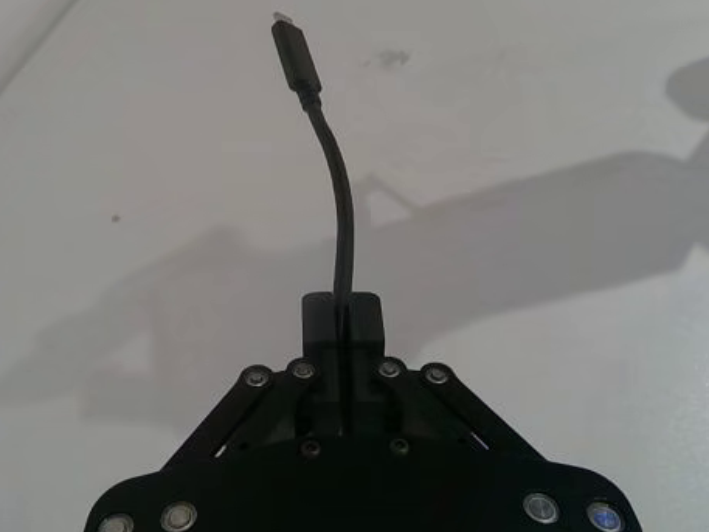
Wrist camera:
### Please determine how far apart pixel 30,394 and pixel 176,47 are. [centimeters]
28.6cm

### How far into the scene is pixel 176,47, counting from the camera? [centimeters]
46.5cm

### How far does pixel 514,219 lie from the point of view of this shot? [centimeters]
28.8cm

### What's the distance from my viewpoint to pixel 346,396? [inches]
6.0in

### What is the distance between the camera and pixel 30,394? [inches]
12.1in

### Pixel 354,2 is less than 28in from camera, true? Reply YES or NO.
YES

